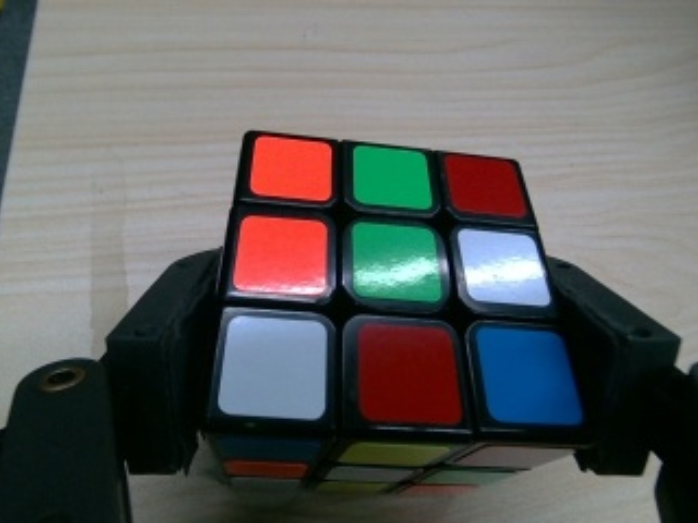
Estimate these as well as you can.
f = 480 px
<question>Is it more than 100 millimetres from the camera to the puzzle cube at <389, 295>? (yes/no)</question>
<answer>No.</answer>
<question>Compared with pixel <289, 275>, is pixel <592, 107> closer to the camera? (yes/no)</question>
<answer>No.</answer>
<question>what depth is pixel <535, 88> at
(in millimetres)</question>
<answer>212 millimetres.</answer>
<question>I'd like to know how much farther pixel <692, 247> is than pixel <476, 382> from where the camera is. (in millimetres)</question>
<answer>103 millimetres.</answer>
